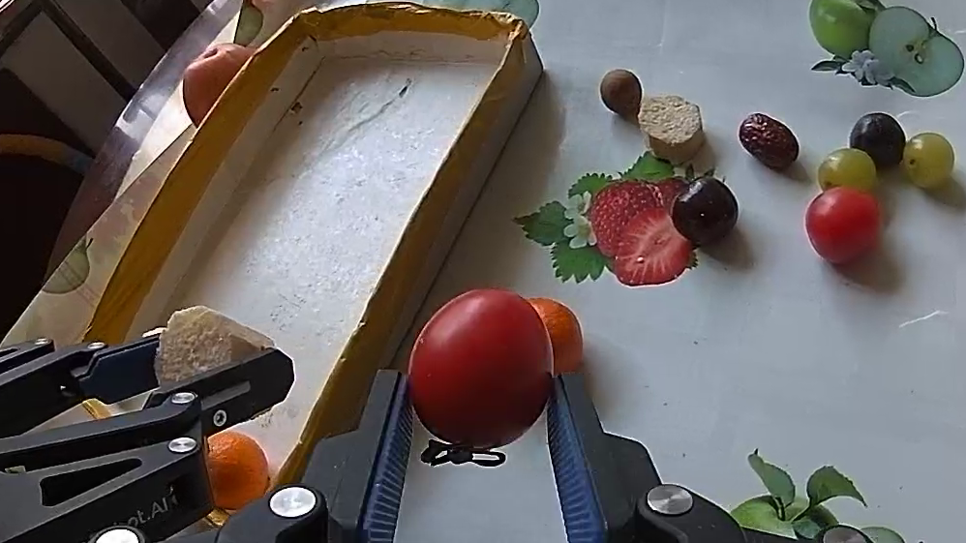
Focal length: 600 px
Prompt: the red tomato at 484,353 how wide
[inches] Round it.
Response: 1 inch.

Prompt: What's the depth of the red tomato at 484,353 in this frame? [inches] Round it.
Response: 4 inches.

